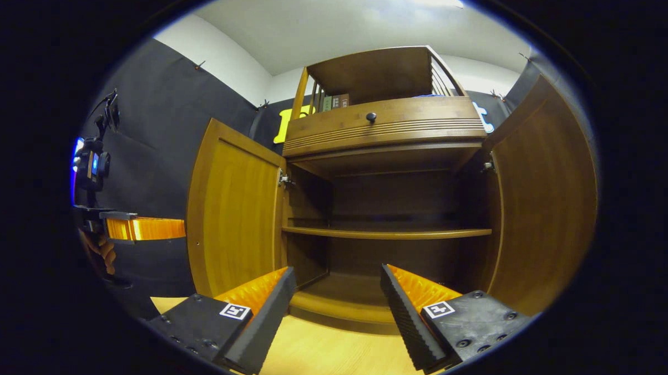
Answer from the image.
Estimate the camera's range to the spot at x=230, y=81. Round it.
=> ~132 cm
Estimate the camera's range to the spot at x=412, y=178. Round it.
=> ~71 cm
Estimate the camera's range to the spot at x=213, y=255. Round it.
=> ~26 cm
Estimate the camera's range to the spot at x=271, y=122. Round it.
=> ~115 cm
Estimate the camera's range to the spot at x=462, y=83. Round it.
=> ~115 cm
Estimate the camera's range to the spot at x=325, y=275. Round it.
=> ~71 cm
